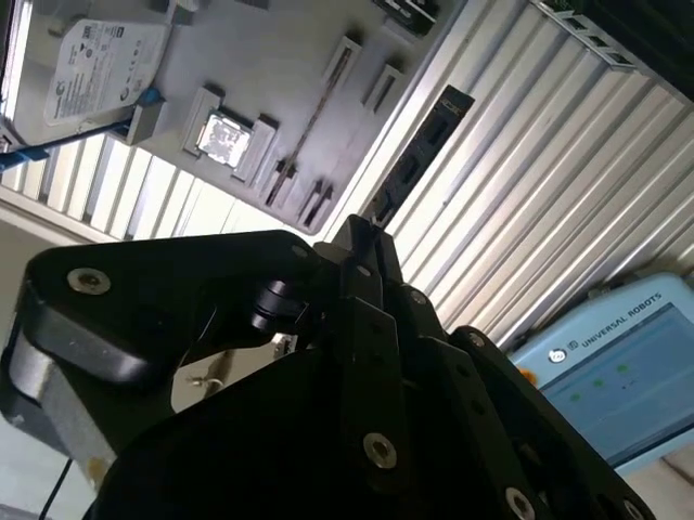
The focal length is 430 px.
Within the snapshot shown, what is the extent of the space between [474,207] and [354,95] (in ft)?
0.464

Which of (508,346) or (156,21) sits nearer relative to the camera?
(156,21)

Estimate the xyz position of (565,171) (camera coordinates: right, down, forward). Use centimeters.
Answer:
(18.4, -7.4, 35.8)

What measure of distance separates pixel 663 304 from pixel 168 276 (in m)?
0.438

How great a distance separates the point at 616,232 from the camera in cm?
38.2

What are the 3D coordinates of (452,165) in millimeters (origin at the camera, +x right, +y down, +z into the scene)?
(89, -79, 359)

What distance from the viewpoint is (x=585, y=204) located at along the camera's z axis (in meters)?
0.370

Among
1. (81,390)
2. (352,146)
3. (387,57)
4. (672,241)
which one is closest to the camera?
(81,390)

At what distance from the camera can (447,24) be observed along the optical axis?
31.0 centimetres

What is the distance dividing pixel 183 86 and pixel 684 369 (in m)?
0.524

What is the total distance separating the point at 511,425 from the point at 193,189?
0.342 meters

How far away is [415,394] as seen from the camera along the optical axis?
89 millimetres

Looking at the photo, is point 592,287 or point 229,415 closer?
point 229,415

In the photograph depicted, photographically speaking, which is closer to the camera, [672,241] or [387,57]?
[387,57]

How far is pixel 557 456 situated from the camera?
87 mm

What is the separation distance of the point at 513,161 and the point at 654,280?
0.544 feet

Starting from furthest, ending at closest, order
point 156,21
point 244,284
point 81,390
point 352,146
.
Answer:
point 352,146 → point 156,21 → point 244,284 → point 81,390

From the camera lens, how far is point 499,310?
0.426 m

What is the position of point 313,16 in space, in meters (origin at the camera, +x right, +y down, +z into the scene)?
(-0.023, -0.174, 0.305)

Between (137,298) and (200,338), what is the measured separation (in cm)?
2.2

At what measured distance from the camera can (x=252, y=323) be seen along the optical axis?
10.4 centimetres

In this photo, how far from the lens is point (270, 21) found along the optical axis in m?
0.306

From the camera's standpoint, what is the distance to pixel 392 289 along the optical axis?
126mm
